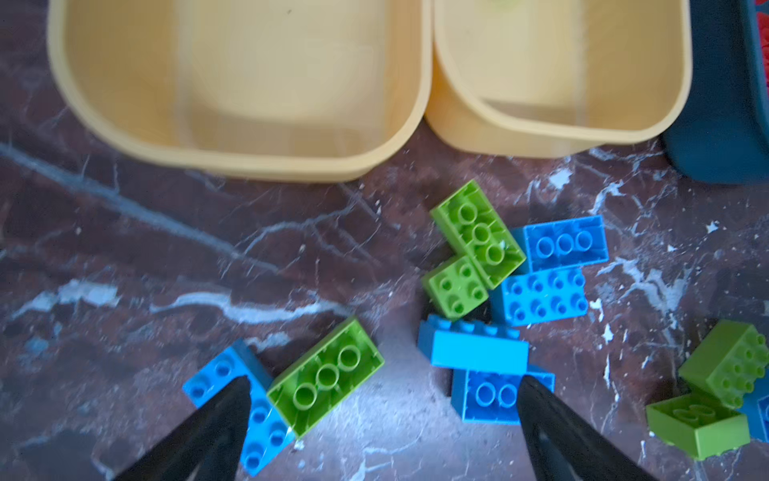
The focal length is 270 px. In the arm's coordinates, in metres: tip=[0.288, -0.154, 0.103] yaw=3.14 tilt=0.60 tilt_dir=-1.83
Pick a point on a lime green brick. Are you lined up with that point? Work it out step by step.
Lime green brick: pixel (690, 421)
Spot straight below the gripper: (359, 341)
Offset right in the image: about 0.242 m
Offset up in the image: about -0.064 m
Image right, in the arm's axes = (cos(yaw), sin(yaw)) = (cos(3.14), sin(3.14)) = (-1.000, 0.002)
Image up, in the arm's axes = (-sin(yaw), cos(yaw)) = (-0.002, -1.000)
Move = offset right * image right + offset up * image up = 0.242 * (-1.000, 0.002) + (-0.064) * (-0.002, -1.000) = (-0.242, 0.064) m
Target = tip + move = (0.288, -0.154) + (-0.242, 0.064) = (0.046, -0.090) m
Length of the move = sqrt((-0.242)^2 + 0.064^2) = 0.250 m
Lined up (within 0.02 m)? 0.250 >= 0.02, so no
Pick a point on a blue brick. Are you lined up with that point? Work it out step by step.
Blue brick: pixel (460, 344)
Spot straight below the gripper: (359, 341)
Offset right in the image: about 0.061 m
Offset up in the image: about -0.002 m
Image right, in the arm's axes = (cos(yaw), sin(yaw)) = (cos(3.14), sin(3.14)) = (-1.000, 0.002)
Image up, in the arm's axes = (-sin(yaw), cos(yaw)) = (-0.002, -1.000)
Move = offset right * image right + offset up * image up = 0.061 * (-1.000, 0.002) + (-0.002) * (-0.002, -1.000) = (-0.061, 0.002) m
Target = tip + move = (0.288, -0.154) + (-0.061, 0.002) = (0.227, -0.152) m
Length of the move = sqrt((-0.061)^2 + 0.002^2) = 0.061 m
Lined up (within 0.02 m)? 0.061 >= 0.02, so no
